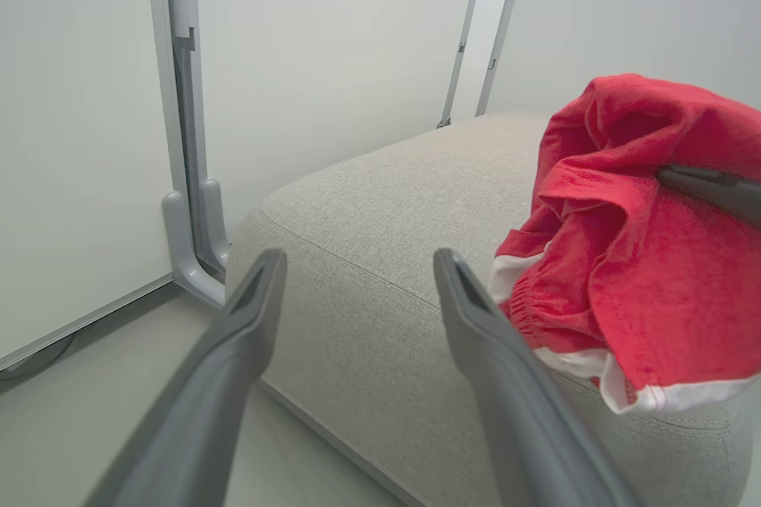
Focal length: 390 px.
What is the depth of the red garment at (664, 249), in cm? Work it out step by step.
Physical size ≈ 12.8 cm
Opposite edges: (605, 399), (725, 98)
Size in pixels = √((725 − 605)² + (399 − 98)²) = 324 px
Depth = focal length × physical size ÷ size in pixels = 390 × 12.8 ÷ 324 = 15.4 cm
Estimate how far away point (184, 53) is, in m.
0.602
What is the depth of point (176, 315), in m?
0.755
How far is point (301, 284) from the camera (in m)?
0.416
